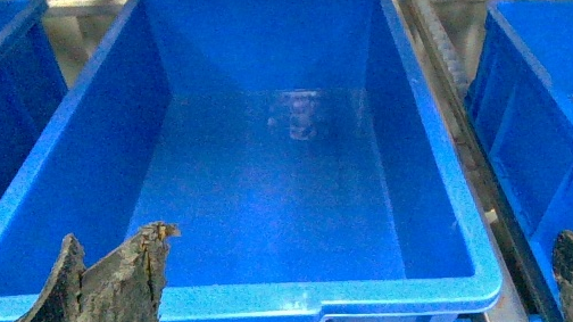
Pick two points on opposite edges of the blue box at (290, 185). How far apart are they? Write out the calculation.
True size ≈ 36.0 cm
Edges: (3, 199), (463, 177)
Size in pixels = √((463 − 3)² + (199 − 177)²) = 461 px
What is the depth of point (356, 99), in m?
0.73
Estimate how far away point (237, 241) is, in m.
0.52
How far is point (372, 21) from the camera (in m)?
0.68
